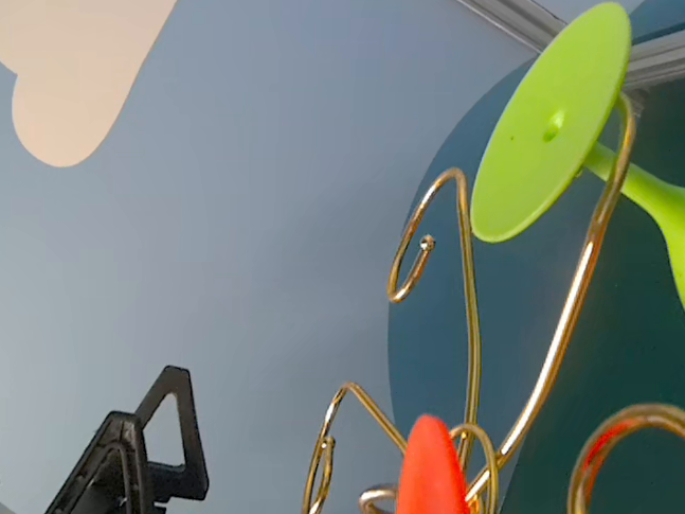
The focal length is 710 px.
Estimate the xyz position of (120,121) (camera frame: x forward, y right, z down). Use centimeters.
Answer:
(71.6, -20.4, -12.5)

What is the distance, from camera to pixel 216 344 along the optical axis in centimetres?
75.3

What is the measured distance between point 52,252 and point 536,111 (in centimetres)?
60.1

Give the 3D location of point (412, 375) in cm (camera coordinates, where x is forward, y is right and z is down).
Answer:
(79.4, 8.3, 11.8)

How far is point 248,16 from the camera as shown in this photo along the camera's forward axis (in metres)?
0.729

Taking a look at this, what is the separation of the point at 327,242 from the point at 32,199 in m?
0.275

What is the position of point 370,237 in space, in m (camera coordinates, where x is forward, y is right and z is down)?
(0.774, 0.036, -0.023)

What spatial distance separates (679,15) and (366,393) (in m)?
0.483

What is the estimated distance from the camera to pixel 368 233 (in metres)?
0.774

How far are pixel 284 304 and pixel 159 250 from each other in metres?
0.131

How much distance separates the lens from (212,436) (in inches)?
29.92

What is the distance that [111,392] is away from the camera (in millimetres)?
737

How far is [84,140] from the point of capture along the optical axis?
0.712 meters

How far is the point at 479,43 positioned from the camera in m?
0.778

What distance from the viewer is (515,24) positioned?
768mm

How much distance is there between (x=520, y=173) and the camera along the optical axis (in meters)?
0.200

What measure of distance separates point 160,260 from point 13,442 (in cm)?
19.7
